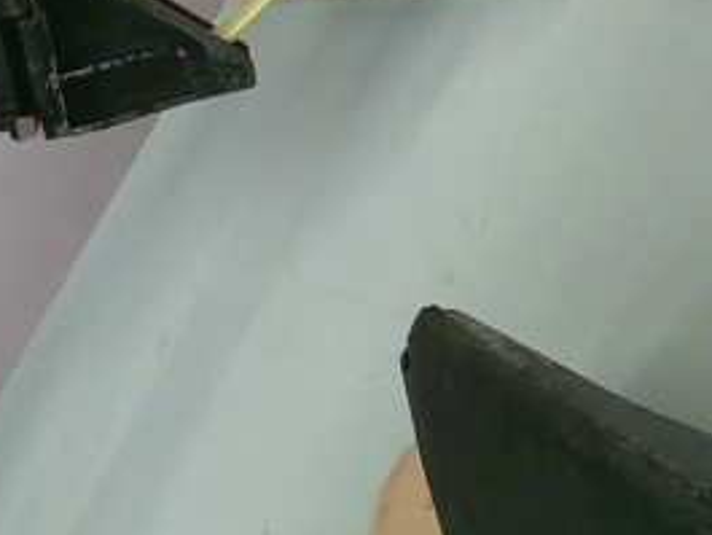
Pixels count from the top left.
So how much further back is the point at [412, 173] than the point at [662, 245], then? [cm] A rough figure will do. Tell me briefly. by 12 centimetres
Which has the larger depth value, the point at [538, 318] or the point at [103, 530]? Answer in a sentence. That's the point at [103, 530].
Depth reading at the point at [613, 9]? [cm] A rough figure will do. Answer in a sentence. The camera is 52 centimetres from the point at [613, 9].
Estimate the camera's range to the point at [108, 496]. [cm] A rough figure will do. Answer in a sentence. The depth is 63 centimetres.
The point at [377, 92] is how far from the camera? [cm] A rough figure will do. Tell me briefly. About 62 centimetres from the camera.
